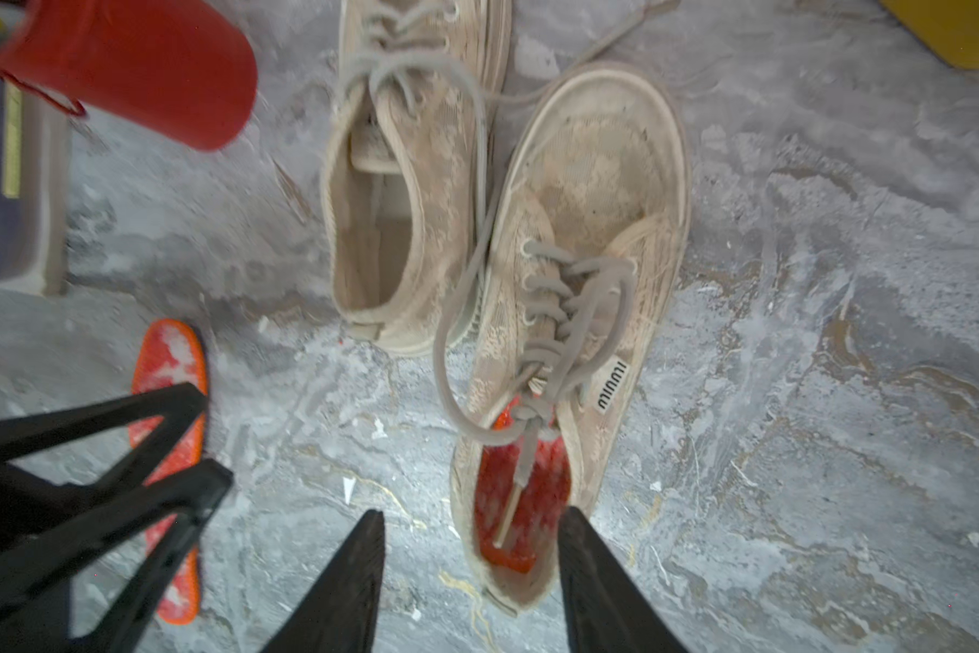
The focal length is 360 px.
1. You're trying to reach the orange-red insole located at [532, 491]. Move left or right?
right
2. Robot, how far forward along the approach axis is the orange-red insole located at [532, 491] from your fingertips in cm? Just the number.
5.5
